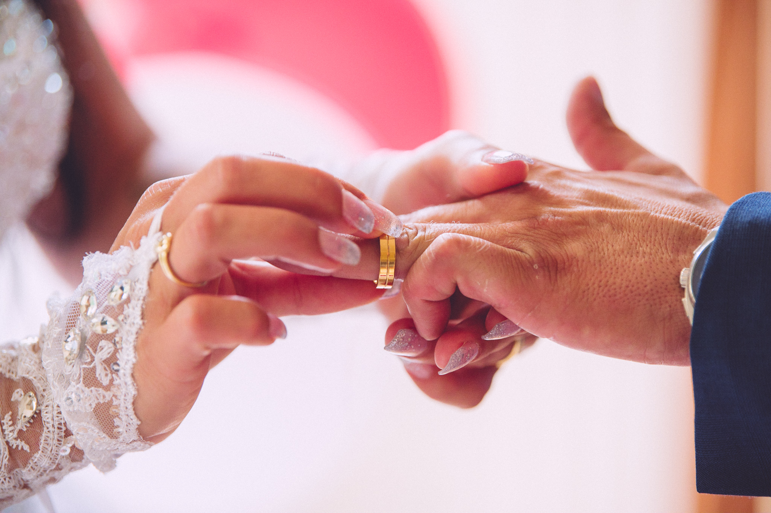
(1) The gold ring on finger at pixel 166,265 — real length? A rough figure will do.
Solution: approximately 20 mm
(2) What's the distance between the gold ring on finger at pixel 166,265 and the lace cuff at pixel 99,351? A rough figure will do.
Solution: approximately 46 mm
(3) Which is at a greater distance from the camera, the gold ring on finger at pixel 166,265 or the silver watch at pixel 695,274?
Solution: the silver watch
